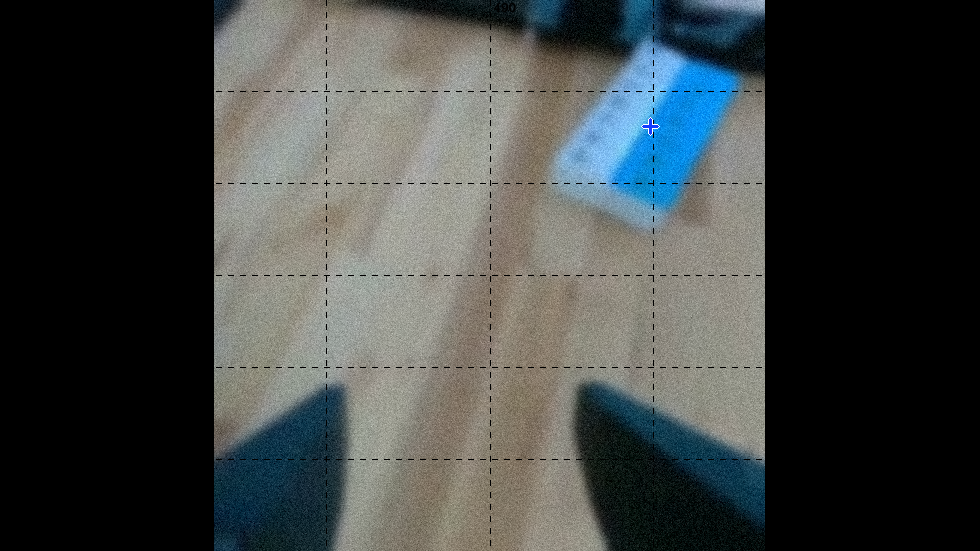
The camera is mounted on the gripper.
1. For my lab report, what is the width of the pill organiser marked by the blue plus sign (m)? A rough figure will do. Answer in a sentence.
The span of the pill organiser marked by the blue plus sign from edge to edge is 0.09 m.
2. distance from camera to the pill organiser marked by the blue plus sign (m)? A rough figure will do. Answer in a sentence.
Measured from the camera, the pill organiser marked by the blue plus sign is 0.49 m away.
